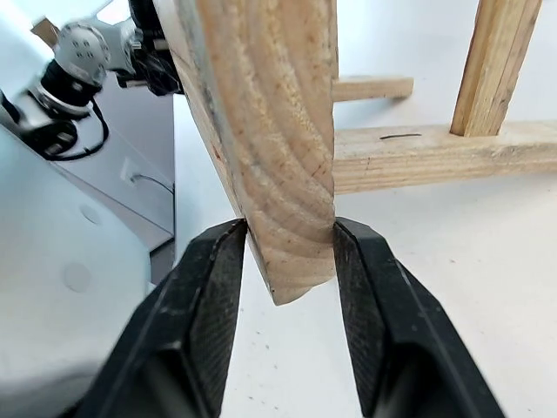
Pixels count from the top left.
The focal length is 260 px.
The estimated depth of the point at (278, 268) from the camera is 100 mm.
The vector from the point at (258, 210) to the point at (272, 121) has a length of 28 mm.
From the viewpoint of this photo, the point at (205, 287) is 61 mm away.
